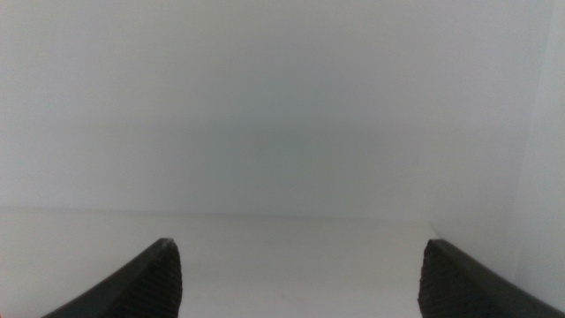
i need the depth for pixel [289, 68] around 61.2 centimeters
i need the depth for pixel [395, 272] around 53.2 centimeters
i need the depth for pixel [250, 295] around 47.0 centimeters
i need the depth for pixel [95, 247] around 55.7 centimeters
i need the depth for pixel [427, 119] around 63.1 centimeters
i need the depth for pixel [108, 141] around 65.3 centimeters
